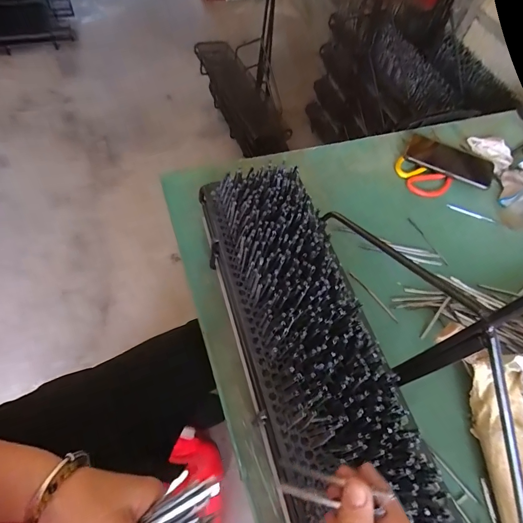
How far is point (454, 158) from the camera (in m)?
0.656
